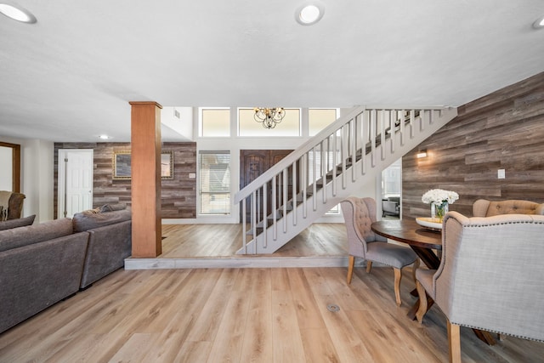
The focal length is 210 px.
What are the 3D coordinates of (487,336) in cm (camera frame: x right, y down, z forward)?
(155, 111, 149)

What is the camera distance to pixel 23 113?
3.40 m

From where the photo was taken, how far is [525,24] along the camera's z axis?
1.53m

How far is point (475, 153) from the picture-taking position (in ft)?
9.87

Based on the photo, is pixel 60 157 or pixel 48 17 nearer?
pixel 48 17

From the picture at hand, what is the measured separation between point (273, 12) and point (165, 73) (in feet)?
4.46

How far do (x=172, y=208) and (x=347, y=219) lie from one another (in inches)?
187

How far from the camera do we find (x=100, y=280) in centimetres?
246

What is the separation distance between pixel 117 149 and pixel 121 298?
4.95 meters

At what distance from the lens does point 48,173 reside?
5.53 meters

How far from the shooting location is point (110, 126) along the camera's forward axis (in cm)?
420

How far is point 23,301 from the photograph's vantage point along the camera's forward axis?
65.5 inches

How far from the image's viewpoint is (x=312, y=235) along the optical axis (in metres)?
4.23

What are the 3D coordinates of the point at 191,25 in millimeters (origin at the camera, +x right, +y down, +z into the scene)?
(-592, -1152, 1521)

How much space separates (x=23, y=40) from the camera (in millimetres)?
1660

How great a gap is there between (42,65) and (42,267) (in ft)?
6.26

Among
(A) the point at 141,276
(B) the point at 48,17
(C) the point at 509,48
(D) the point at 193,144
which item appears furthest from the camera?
(D) the point at 193,144

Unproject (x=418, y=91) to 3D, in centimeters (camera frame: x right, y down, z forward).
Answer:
(187, -115, 263)

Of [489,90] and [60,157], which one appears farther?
[60,157]

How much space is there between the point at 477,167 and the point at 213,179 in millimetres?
5325

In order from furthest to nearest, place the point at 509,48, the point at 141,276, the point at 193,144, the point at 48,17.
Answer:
the point at 193,144 > the point at 141,276 > the point at 509,48 > the point at 48,17

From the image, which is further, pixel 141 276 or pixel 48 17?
pixel 141 276

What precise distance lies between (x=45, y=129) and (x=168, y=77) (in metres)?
4.26
